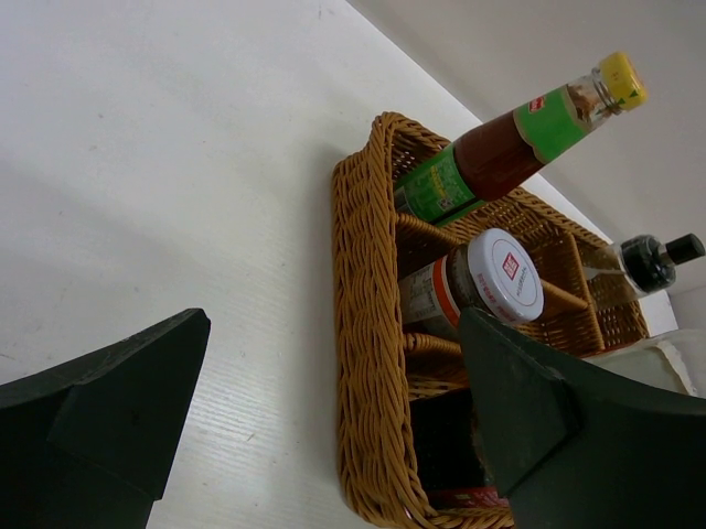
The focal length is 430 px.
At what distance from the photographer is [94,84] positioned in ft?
0.84

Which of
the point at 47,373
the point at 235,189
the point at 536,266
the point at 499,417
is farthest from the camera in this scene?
the point at 536,266

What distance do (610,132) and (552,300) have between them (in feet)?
1.16

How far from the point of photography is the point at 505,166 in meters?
0.28

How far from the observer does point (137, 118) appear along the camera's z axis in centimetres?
26.6

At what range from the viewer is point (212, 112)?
30.4 centimetres

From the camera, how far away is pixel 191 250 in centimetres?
25.3

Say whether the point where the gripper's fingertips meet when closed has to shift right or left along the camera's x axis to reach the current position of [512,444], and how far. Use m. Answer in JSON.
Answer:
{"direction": "right", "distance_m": 0.045}

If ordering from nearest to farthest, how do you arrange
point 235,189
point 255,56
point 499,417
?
1. point 499,417
2. point 235,189
3. point 255,56

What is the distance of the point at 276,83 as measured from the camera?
1.176 feet

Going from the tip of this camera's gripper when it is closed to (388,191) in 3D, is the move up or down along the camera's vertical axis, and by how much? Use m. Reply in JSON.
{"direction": "up", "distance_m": 0.070}

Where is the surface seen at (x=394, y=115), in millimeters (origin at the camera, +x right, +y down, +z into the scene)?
(38, -119, 329)

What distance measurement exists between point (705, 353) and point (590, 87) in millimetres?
153

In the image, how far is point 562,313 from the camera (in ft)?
1.40

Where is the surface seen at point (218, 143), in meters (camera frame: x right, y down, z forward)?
(-0.087, -0.088, 0.297)

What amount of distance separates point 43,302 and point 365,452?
0.18m

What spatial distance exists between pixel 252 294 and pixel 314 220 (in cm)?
8.5

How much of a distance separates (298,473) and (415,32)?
1.718 ft

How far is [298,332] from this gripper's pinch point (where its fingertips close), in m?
0.13

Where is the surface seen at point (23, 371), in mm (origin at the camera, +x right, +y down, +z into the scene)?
(-139, 44, 184)

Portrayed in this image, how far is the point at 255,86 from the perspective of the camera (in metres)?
0.34

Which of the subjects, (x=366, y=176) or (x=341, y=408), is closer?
(x=341, y=408)

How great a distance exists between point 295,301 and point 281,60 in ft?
0.74

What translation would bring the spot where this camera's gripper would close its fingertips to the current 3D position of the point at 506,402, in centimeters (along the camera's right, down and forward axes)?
(4.5, 1.6, -4.4)

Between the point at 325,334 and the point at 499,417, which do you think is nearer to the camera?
the point at 499,417

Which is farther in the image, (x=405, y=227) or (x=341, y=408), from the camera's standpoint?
(x=405, y=227)

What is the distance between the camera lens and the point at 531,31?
515mm
